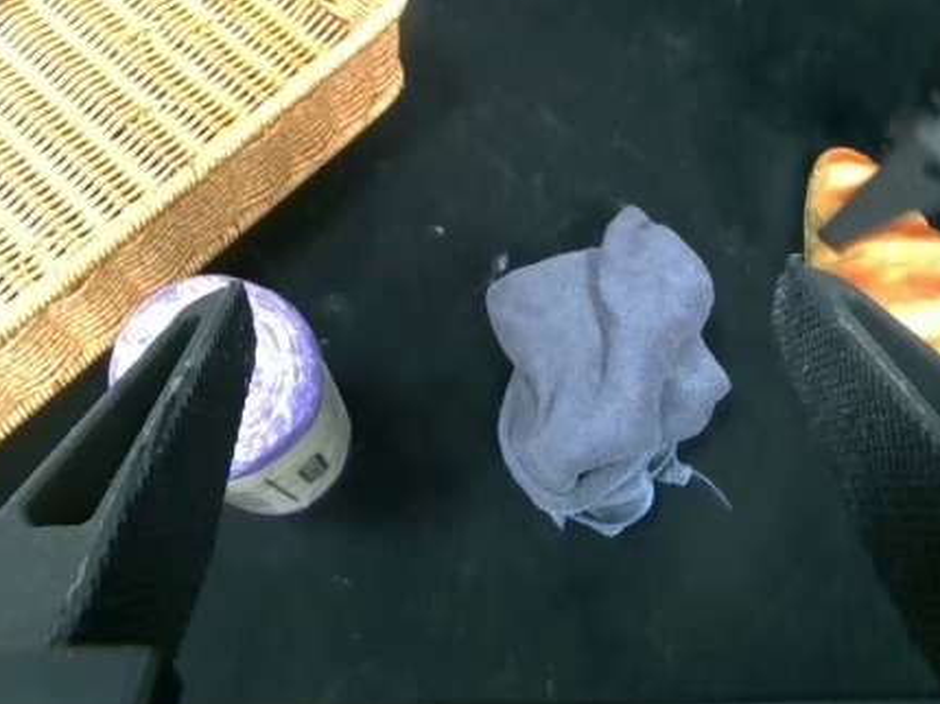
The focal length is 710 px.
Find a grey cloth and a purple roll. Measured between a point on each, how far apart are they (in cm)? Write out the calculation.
Grey cloth: at (613, 366), depth ≈ 27.1 cm
Purple roll: at (274, 401), depth ≈ 20.3 cm
Gap across the image ≈ 11.3 cm
Depth gap = 27.1 - 20.3 = 6.8 cm
Straight-line distance = √(gap across the image² + depth gap²) = √(11.3² + 6.8²) = 13.2 cm
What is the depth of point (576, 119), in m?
0.379
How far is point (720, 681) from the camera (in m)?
0.287
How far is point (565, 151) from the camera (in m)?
0.371
